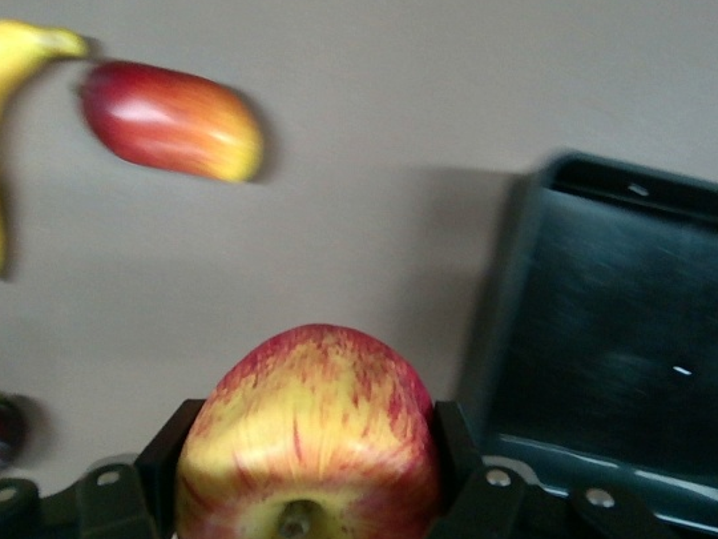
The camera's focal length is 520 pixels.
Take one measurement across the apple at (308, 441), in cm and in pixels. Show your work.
Real size ≈ 5.9 cm
Edges: (186, 441), (432, 441)
Size in pixels = 432 − 186 = 246 px
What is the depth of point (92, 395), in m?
0.396
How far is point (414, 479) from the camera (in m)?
0.115
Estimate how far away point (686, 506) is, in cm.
36.8
